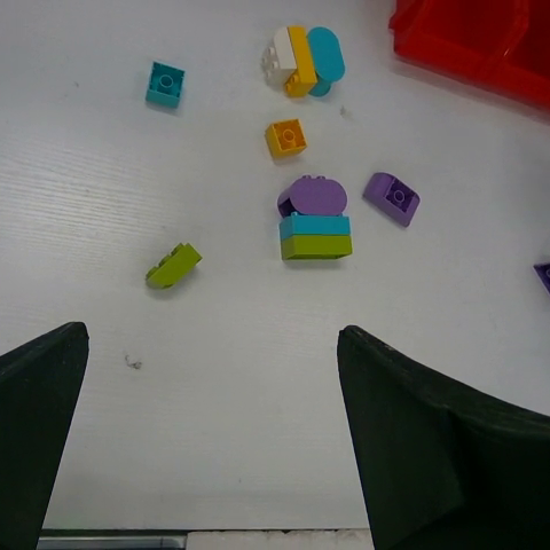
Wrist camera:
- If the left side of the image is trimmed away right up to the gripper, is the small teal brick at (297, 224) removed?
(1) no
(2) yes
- 1
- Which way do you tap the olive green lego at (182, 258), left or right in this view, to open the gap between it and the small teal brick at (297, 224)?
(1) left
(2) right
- 1
